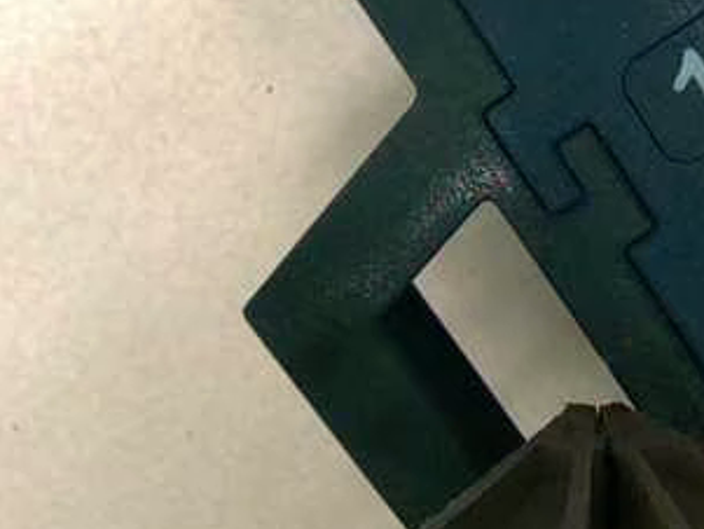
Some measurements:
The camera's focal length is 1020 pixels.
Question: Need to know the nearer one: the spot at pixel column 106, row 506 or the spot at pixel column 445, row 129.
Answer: the spot at pixel column 445, row 129

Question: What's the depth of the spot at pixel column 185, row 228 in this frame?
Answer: 24.6 cm

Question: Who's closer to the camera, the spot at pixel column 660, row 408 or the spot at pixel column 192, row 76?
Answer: the spot at pixel column 660, row 408

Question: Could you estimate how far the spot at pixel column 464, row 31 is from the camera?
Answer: 13.1 cm

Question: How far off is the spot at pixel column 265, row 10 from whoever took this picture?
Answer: 23.0 cm

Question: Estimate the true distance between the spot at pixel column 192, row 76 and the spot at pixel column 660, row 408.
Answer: 14.2 cm

